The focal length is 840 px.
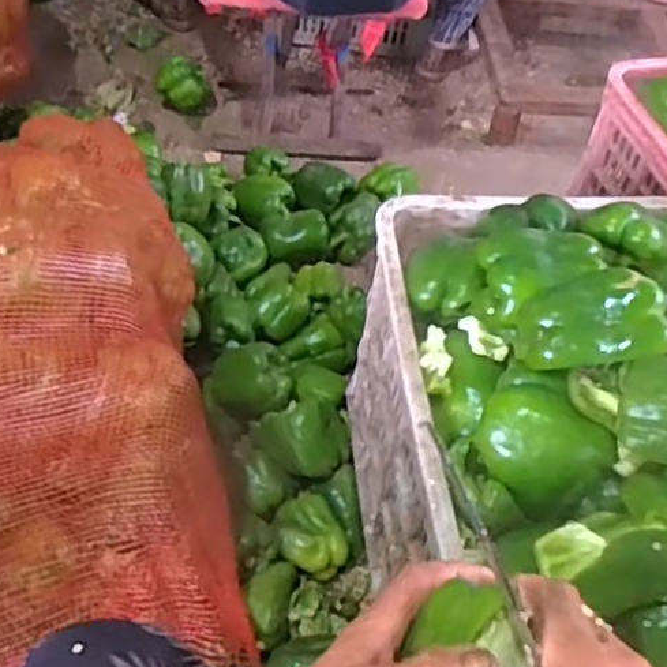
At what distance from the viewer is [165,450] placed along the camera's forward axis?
72.7 cm

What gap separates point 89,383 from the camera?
2.381ft

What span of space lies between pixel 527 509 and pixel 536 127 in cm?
102.6

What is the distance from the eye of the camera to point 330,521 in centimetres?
93.3

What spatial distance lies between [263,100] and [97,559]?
0.85m

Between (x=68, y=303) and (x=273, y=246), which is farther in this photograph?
(x=273, y=246)

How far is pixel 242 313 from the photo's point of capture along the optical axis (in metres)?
1.05

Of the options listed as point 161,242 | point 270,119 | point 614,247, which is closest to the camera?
point 614,247

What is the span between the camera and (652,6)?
1.59 m

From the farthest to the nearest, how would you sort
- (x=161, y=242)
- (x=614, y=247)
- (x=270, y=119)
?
1. (x=270, y=119)
2. (x=161, y=242)
3. (x=614, y=247)

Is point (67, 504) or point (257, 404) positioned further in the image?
point (257, 404)

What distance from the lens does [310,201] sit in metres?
1.27

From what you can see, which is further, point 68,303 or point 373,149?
point 373,149

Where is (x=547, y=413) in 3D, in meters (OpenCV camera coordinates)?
(0.141, 0.052, 0.564)

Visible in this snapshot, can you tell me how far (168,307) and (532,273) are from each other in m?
0.43

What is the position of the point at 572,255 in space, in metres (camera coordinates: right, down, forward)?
(0.181, -0.061, 0.644)

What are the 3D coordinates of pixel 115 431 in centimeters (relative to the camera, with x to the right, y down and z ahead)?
(-18.9, 8.3, 72.8)

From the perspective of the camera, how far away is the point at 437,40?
61.64 inches

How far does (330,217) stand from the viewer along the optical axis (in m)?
1.23

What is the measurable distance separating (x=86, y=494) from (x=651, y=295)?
1.625ft

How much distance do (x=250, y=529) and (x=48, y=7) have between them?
1288mm

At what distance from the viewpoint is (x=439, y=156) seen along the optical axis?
1.45 meters

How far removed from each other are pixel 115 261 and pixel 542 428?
16.56 inches
